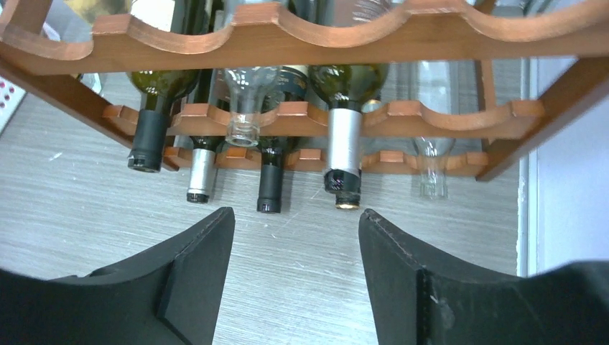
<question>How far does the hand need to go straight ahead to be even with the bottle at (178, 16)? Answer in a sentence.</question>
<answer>In the pointing direction, the distance still to close between the jaws and the bottle at (178, 16) is 9.0 inches.</answer>
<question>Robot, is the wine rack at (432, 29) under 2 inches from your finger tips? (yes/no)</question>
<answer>no</answer>
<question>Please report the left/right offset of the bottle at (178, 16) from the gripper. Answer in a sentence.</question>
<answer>The lateral shift required before the jaws line up with the bottle at (178, 16) is 4.5 inches left.</answer>
